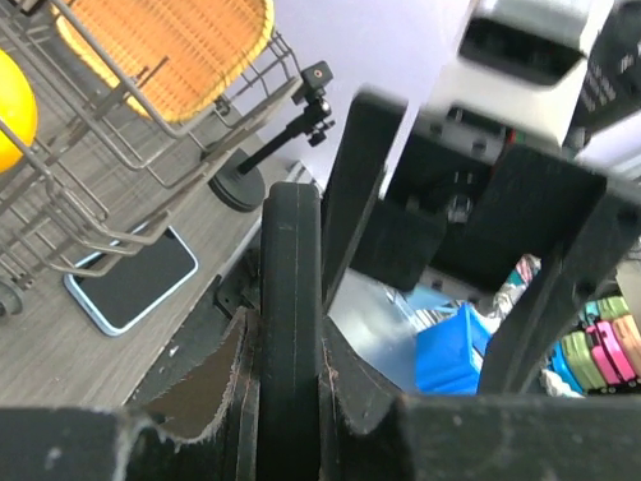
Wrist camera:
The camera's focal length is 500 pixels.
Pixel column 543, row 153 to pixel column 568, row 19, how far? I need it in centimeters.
5.1 centimeters
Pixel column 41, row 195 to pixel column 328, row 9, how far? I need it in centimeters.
52.0 centimeters
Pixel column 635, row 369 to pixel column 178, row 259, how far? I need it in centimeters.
518.8 centimeters
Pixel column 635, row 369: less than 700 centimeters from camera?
yes
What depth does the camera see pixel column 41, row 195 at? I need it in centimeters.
45.7 centimeters
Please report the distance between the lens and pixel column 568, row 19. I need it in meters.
0.177 meters
